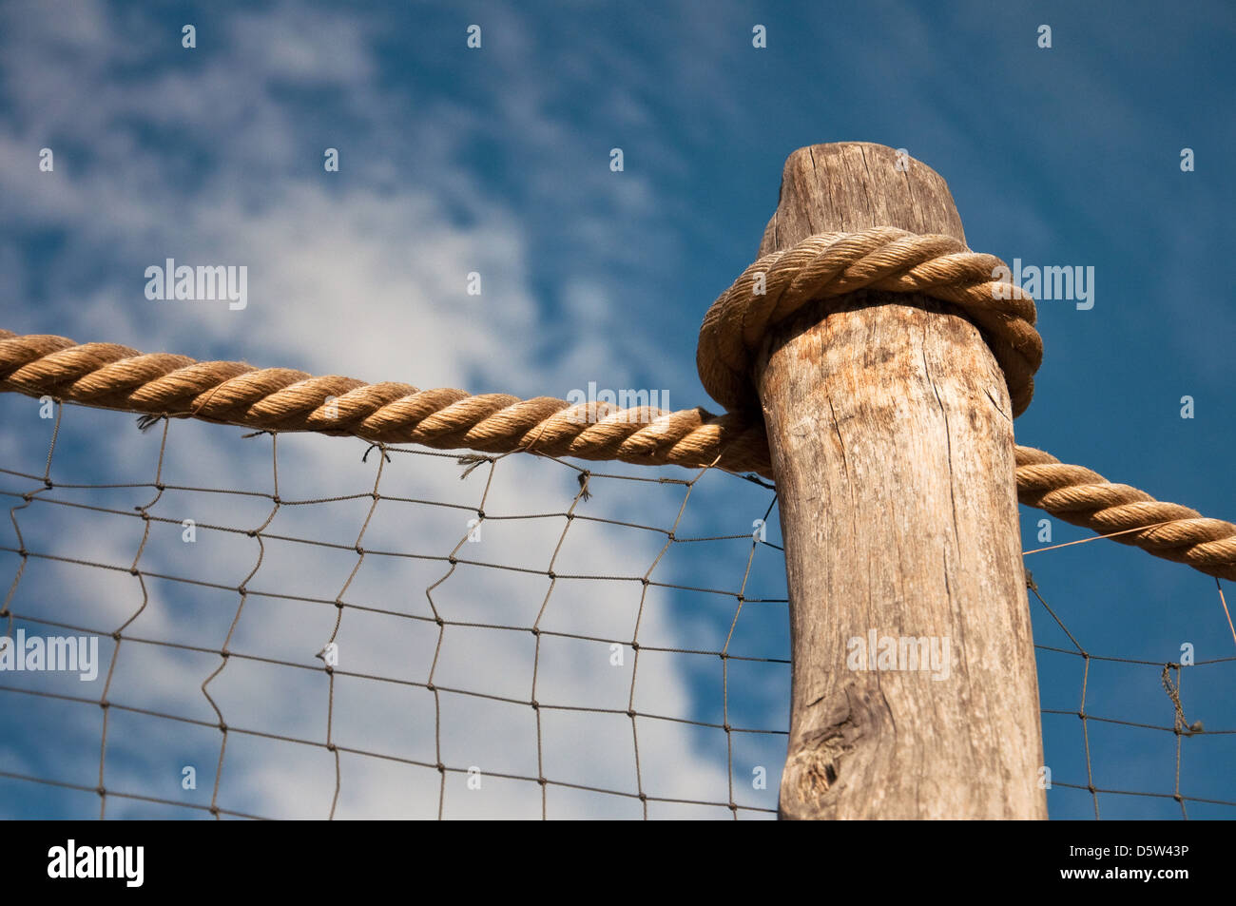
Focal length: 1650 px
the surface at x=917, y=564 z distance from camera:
99.8 centimeters.
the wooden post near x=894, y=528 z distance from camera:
101.5 centimeters.
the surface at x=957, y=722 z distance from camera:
94.0 centimeters.
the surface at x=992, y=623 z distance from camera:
98.4 centimeters.
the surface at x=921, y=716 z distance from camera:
94.2 centimeters.
